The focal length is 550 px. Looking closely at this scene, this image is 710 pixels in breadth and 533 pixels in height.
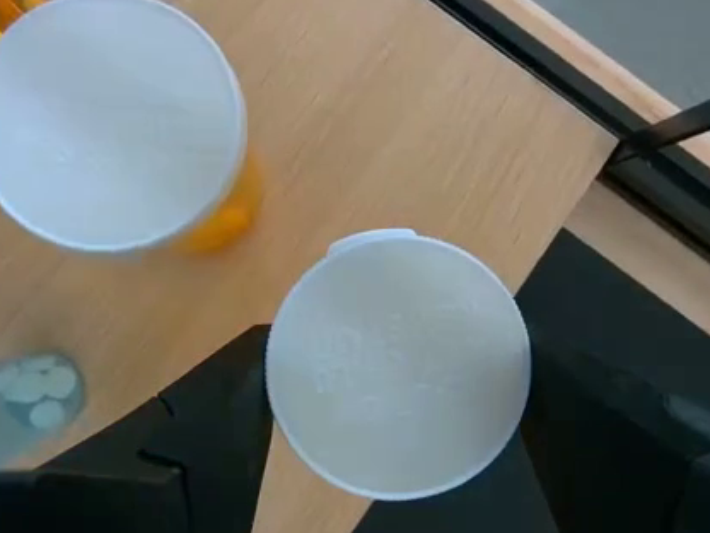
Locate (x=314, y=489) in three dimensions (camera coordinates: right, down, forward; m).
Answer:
(-0.011, 0.062, 0.155)

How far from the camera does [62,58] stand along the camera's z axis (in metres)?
0.091

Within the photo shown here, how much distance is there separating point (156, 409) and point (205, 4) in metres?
0.129

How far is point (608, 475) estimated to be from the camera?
73 mm

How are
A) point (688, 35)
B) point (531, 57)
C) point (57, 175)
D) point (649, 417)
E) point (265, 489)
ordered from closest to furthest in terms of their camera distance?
1. point (649, 417)
2. point (57, 175)
3. point (265, 489)
4. point (531, 57)
5. point (688, 35)

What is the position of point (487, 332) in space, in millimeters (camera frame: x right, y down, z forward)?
(22, 11, 95)

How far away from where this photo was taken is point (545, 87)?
164mm

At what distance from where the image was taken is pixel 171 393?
7.7 centimetres

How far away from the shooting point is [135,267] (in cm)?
15.4

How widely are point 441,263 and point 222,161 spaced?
0.132 feet

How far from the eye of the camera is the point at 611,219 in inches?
8.18

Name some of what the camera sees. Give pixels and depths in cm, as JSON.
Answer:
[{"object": "orange bottle", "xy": [111, 118], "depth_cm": 9.1}, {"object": "white-capped bottle", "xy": [398, 388], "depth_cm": 9.4}]

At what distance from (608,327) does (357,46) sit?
0.134 metres

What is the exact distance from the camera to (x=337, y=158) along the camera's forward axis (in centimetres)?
15.9

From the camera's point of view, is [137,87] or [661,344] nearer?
[137,87]

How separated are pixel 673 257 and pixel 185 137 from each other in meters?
0.190

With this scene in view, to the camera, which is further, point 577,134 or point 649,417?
point 577,134

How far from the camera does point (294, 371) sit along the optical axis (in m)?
0.093
